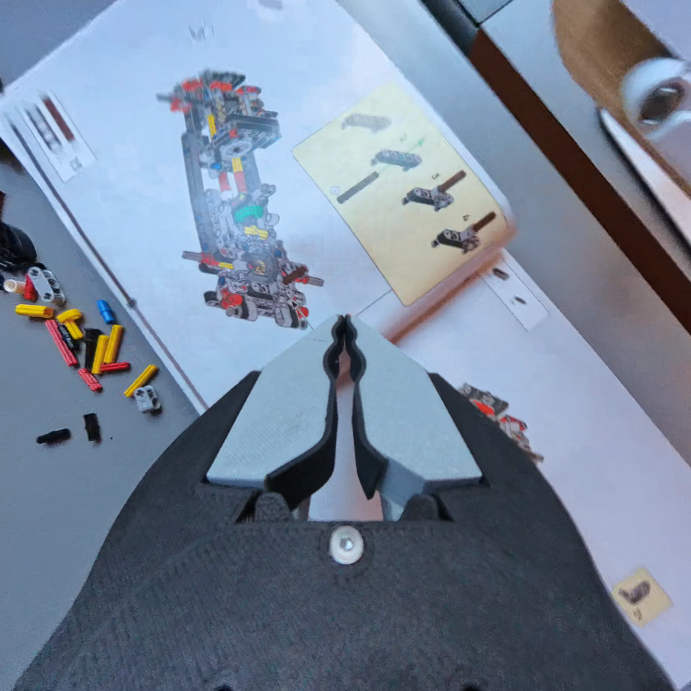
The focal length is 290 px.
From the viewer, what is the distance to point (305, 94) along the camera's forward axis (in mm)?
167

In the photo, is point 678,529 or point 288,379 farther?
point 678,529

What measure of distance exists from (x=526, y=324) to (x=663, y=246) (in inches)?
3.86

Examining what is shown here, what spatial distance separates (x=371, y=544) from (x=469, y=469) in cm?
3.0

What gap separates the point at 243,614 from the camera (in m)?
0.042

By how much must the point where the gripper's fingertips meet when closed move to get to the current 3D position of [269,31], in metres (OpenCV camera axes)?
(-0.044, -0.171, 0.018)

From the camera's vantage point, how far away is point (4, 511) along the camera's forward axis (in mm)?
174

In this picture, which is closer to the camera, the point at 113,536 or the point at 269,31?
the point at 113,536

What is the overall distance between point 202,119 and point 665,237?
0.284 metres

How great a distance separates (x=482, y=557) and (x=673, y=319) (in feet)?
0.715

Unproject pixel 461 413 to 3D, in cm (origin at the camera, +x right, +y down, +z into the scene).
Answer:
(3.3, 1.9, 8.1)

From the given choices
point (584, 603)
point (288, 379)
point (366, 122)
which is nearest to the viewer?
point (584, 603)

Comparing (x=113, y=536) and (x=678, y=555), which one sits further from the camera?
(x=678, y=555)

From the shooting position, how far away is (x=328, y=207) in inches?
6.35

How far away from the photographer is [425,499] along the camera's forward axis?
0.197 ft

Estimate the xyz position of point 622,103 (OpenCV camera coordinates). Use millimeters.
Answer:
(112, -97, 117)

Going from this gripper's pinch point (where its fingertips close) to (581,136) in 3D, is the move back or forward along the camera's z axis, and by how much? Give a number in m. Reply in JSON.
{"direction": "forward", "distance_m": 0.025}

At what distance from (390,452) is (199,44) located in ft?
0.820

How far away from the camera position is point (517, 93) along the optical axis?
7.11 inches

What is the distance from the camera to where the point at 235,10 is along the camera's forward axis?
0.173m

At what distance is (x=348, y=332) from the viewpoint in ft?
0.411

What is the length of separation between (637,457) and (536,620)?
0.617ft

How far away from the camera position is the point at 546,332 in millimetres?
168

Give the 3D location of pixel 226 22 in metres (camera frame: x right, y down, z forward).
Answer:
(-0.071, -0.192, 0.173)

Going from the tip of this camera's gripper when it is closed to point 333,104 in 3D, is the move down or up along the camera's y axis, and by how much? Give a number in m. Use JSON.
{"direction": "up", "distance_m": 0.123}

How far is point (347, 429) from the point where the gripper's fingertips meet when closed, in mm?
65

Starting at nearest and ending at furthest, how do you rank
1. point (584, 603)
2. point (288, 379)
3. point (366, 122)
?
point (584, 603), point (288, 379), point (366, 122)
